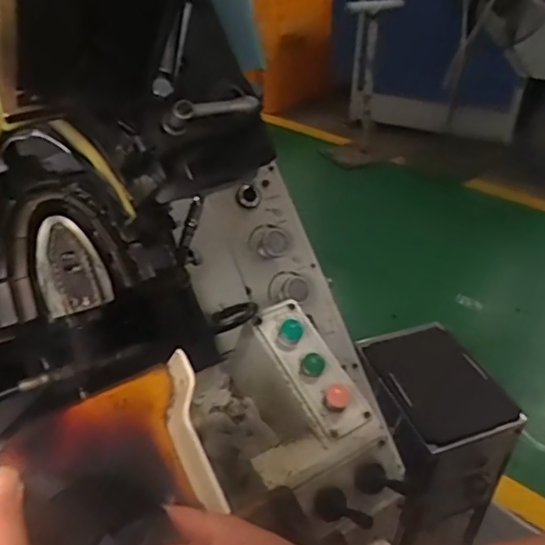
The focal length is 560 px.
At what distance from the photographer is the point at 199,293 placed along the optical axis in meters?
0.991

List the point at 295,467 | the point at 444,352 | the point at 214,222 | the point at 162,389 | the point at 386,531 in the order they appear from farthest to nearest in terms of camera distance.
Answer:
the point at 444,352 > the point at 214,222 > the point at 386,531 > the point at 295,467 > the point at 162,389

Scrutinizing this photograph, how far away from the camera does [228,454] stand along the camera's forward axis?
0.865m

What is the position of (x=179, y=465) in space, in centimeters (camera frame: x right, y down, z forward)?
(-11.0, 22.8, 66.7)

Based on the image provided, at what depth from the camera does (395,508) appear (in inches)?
31.88

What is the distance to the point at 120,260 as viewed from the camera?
56.0 cm

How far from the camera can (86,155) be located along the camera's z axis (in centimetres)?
52.3

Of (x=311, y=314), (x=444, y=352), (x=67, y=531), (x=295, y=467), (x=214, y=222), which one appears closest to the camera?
(x=67, y=531)

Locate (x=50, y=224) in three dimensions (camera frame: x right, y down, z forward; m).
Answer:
(-0.213, -0.046, 0.541)

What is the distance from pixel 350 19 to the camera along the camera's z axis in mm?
2476

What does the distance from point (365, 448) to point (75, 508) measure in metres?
0.509

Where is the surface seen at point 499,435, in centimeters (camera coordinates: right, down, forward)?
(46.3, 33.3, 115.3)

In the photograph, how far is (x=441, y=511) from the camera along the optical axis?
1.317m

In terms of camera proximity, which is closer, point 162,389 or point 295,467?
point 162,389

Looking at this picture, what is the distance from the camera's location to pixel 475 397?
1215 mm

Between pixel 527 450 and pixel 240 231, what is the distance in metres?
1.178

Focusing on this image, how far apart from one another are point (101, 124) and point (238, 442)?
0.553 m

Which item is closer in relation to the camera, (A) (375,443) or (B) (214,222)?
(A) (375,443)

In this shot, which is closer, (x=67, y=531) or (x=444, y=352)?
(x=67, y=531)

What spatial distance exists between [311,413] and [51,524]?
1.640 ft

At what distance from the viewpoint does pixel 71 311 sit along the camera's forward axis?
21.08 inches

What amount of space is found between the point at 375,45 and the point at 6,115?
93.43 inches

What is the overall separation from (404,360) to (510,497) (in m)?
0.603
